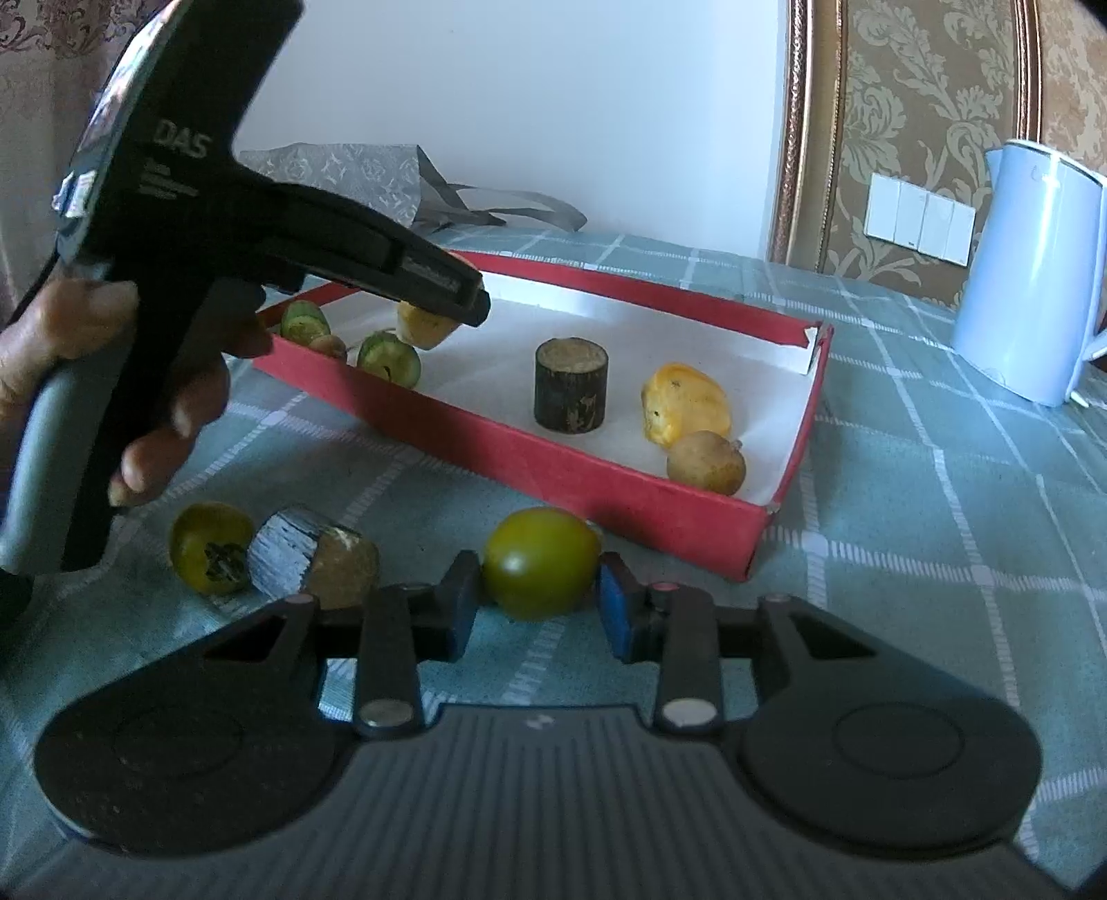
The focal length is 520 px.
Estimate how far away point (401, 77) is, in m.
0.713
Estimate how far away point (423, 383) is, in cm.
28.2
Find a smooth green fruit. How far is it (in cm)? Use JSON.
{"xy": [542, 563], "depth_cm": 13.3}
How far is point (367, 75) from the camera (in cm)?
72.3
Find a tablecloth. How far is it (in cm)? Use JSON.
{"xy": [935, 554], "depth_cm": 17.4}
